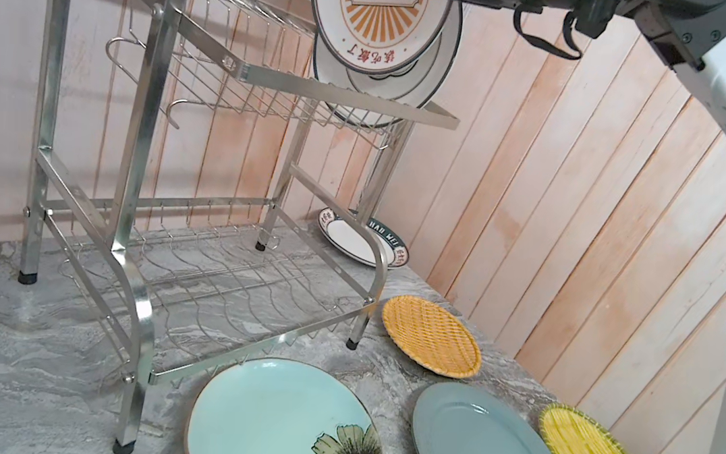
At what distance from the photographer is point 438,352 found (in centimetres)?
69.2

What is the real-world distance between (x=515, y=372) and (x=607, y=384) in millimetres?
174

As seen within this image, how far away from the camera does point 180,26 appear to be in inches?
12.43

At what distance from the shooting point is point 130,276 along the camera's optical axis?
14.27 inches

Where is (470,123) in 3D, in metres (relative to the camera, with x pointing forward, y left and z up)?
(0.903, -0.220, 0.193)

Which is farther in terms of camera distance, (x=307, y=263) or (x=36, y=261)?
(x=307, y=263)

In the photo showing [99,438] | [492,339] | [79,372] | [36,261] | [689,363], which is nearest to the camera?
[99,438]

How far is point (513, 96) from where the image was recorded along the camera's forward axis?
2.785 feet

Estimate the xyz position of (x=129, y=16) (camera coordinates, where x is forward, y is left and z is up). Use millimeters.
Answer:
(556, 262, 224)

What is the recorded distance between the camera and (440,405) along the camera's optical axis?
1.913 ft

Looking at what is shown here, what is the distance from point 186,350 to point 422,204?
585mm

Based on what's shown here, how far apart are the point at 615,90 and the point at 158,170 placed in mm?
733

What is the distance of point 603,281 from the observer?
2.489 ft

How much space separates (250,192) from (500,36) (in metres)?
0.540

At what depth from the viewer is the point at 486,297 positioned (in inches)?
35.18

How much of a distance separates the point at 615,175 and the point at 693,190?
0.117m

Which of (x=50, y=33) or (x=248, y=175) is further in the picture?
(x=248, y=175)

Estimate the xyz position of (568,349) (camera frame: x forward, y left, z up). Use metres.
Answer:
(0.798, -0.382, -0.213)

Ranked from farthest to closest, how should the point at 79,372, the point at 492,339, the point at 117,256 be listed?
the point at 492,339 → the point at 79,372 → the point at 117,256

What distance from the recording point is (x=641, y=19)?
319 mm

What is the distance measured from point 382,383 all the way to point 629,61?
0.630 meters

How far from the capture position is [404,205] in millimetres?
1002

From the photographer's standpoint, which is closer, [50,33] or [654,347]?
[50,33]
